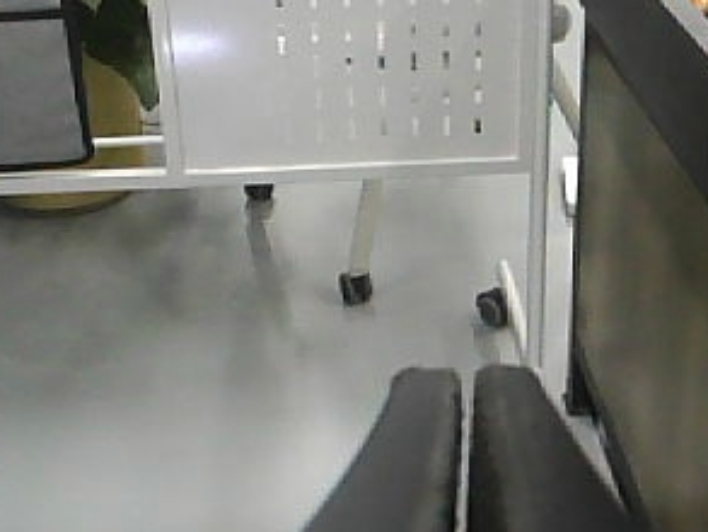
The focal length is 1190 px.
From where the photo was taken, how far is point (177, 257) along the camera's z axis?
2146 mm

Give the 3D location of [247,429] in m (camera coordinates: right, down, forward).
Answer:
(-0.145, 0.225, 1.714)

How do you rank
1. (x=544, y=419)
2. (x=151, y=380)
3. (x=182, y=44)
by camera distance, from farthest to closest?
(x=151, y=380) > (x=182, y=44) > (x=544, y=419)

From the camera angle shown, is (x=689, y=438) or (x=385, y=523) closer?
(x=385, y=523)

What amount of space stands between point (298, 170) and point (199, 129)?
0.439 feet

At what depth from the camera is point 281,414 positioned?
1735mm

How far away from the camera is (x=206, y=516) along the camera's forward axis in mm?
1570

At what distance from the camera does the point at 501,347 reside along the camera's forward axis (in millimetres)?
1874

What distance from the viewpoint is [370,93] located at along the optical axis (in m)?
1.499

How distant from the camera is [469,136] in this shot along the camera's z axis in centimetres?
149.9

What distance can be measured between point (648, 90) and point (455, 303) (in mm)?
1007

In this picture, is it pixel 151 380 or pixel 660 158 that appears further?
pixel 151 380

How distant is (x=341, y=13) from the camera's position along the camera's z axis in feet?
4.732

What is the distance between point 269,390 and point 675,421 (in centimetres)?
75.8

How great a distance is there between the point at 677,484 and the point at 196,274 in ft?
3.628

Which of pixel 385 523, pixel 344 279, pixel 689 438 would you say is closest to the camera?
pixel 385 523

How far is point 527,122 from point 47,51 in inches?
23.09

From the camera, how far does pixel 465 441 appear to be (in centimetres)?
8.0

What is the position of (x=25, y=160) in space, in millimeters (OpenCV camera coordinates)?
(-397, -130, 1496)

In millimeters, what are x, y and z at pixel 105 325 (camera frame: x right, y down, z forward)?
(-392, 91, 1966)

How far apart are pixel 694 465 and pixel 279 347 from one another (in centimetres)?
88.2

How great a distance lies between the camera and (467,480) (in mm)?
77

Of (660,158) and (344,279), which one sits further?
(344,279)
